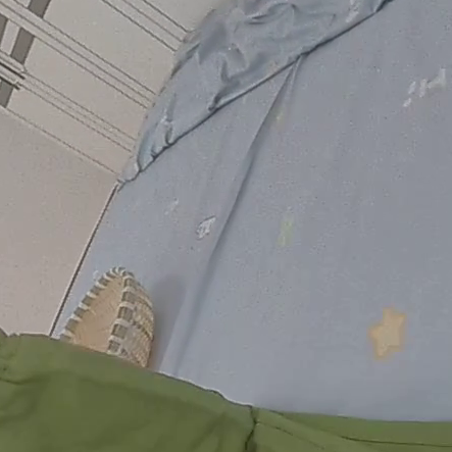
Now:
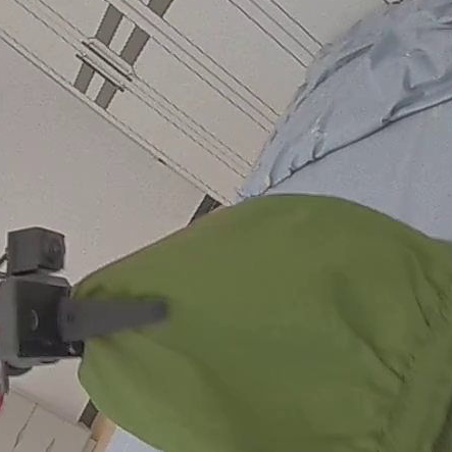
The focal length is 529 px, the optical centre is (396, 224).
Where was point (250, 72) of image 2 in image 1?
[129, 62]
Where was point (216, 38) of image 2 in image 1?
[93, 33]
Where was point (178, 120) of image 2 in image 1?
[72, 111]
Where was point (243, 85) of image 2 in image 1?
[125, 74]
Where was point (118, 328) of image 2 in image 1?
moved
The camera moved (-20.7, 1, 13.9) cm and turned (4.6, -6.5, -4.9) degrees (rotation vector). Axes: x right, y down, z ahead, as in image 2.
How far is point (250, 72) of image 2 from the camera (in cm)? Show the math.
Match in image 1: (129, 62)
Lens distortion: too large to triangulate
Estimated depth: about 173.6 cm
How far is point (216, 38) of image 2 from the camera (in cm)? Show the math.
Match in image 1: (93, 33)
Lens distortion: too large to triangulate
Estimated depth: about 163.8 cm
